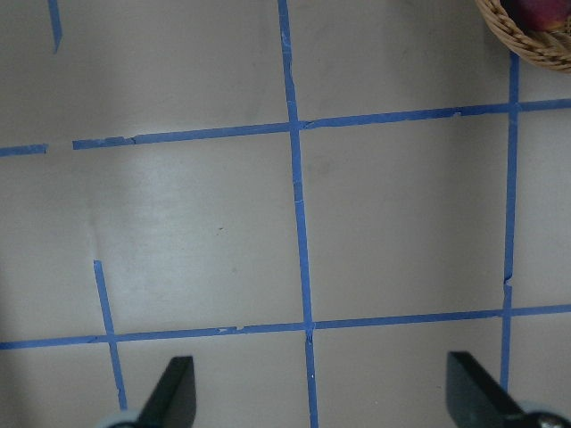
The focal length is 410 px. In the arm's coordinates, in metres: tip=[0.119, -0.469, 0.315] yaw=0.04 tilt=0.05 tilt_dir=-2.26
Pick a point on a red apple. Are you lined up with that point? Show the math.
Red apple: at (538, 15)
Where the gripper would land: (306, 224)
Error right in the picture ≈ 0.215 m
Error up in the picture ≈ 0.201 m
Picture right, in the arm's axes = (cos(yaw), sin(yaw)) = (cos(0.04), sin(0.04)) = (0.999, 0.040)
Picture up, in the arm's axes = (-sin(yaw), cos(yaw)) = (-0.040, 0.999)
Move = error right × picture right + error up × picture up = 0.215 × (0.999, 0.040) + 0.201 × (-0.040, 0.999) = (0.207, 0.209) m
Goal = tip + move = (0.119, -0.469) + (0.207, 0.209) = (0.326, -0.260) m
Distance to move = √(0.207² + 0.209²) = 0.294 m
Lined up (within 0.02 m)? 0.294 ≥ 0.02, so no
